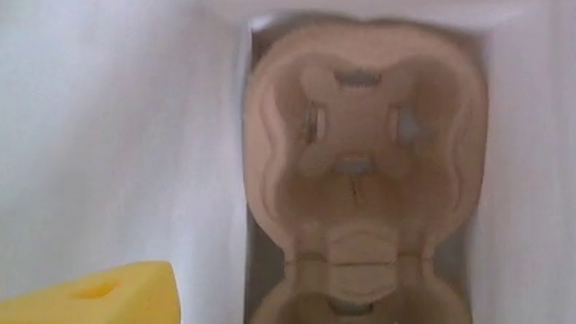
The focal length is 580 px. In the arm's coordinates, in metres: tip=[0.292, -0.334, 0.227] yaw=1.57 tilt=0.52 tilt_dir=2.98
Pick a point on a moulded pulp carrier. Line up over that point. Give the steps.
Moulded pulp carrier: at (362, 149)
Where the gripper would land: (350, 174)
Error right in the image: about 0.007 m
Error up in the image: about 0.012 m
Image right, in the arm's axes = (cos(yaw), sin(yaw)) = (cos(1.57), sin(1.57)) = (0.001, 1.000)
Image up, in the arm's axes = (-sin(yaw), cos(yaw)) = (-1.000, 0.001)
Move = error right * image right + error up * image up = 0.007 * (0.001, 1.000) + 0.012 * (-1.000, 0.001) = (-0.012, 0.007) m
Goal = tip + move = (0.292, -0.334) + (-0.012, 0.007) = (0.280, -0.327) m
Length of the move = sqrt((-0.012)^2 + 0.007^2) = 0.014 m
Lined up to begin with (within 0.02 m)? 0.014 < 0.02, so yes
